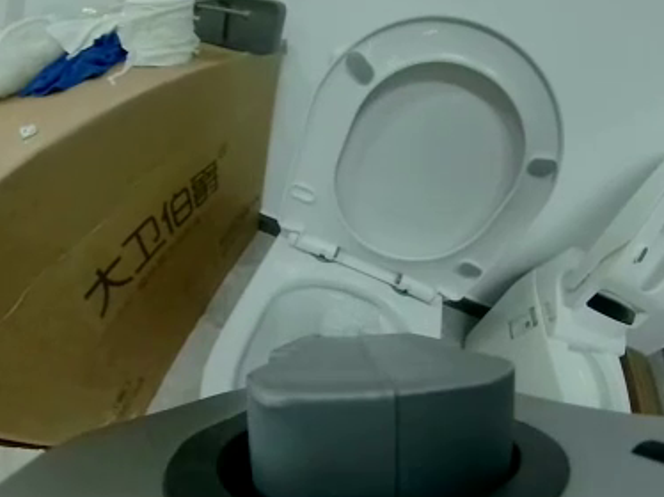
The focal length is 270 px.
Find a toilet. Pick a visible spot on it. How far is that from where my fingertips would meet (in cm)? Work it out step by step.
Where the fingertips would meet: at (385, 365), depth: about 11.0 cm
Toilet: at (426, 162), depth: about 35.7 cm
Forward = object depth - fingertip depth = 35.7 - 11.0 = 24.7 cm
Right of the fingertips: about 7.4 cm
Down from the fingertips: about -16.3 cm
Total distance = sqrt(forward^2 + right^2 + down^2) = sqrt(24.7^2 + 7.4^2 + (-16.3)^2) = 30.5 cm
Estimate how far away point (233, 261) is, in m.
0.802
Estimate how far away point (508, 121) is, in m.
0.301
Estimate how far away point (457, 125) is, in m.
0.321
